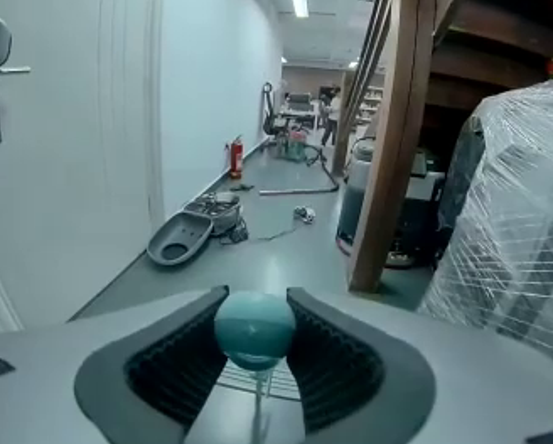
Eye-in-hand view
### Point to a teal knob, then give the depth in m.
x=257, y=330, 0.10 metres

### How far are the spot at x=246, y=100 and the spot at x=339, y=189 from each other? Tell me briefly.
The spot at x=246, y=100 and the spot at x=339, y=189 sit about 1.88 metres from each other.

